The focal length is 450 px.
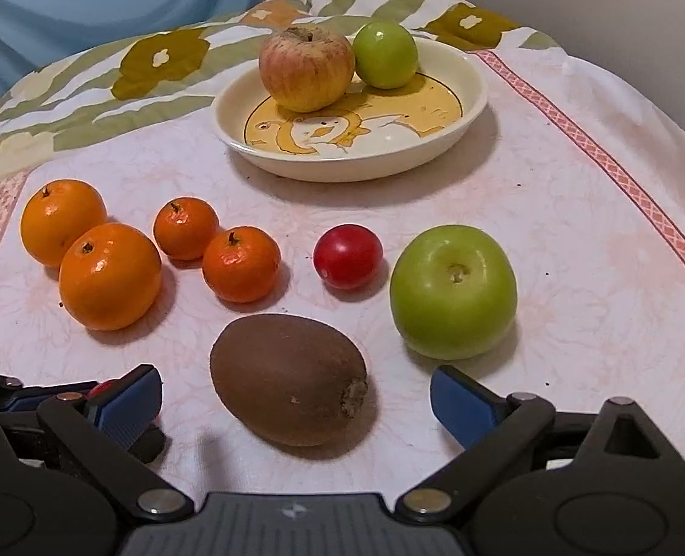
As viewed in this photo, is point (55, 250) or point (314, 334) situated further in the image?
point (55, 250)

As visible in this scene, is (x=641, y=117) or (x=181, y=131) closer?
(x=641, y=117)

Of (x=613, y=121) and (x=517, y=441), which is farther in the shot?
(x=613, y=121)

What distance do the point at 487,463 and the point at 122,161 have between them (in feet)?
1.19

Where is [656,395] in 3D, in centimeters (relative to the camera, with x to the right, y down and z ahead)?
(14.1, 5.3, 16.0)

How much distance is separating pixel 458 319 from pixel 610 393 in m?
0.08

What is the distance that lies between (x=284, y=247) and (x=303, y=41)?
0.15m

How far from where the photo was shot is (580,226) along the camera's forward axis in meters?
0.23

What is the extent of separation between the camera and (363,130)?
304 millimetres

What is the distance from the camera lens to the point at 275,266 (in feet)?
0.71

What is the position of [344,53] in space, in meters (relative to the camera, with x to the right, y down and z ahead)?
(0.004, -0.159, 0.294)

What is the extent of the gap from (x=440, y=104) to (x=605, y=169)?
0.13 m

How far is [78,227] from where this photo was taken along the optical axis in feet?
0.79

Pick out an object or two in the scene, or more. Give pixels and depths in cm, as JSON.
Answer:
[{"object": "pink cloth", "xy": [559, 206], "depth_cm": 24.2}, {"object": "reddish apple", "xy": [307, 68], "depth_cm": 28.5}, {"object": "small green apple", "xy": [386, 55], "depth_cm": 31.1}, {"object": "brown kiwi", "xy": [289, 379], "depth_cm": 13.9}, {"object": "cream plate", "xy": [407, 164], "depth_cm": 25.1}, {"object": "smaller red tomato", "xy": [348, 256], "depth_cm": 20.7}]

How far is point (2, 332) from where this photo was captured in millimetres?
229

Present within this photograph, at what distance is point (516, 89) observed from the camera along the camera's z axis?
333 mm

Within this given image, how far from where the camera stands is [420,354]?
0.19 m

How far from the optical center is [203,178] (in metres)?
0.30
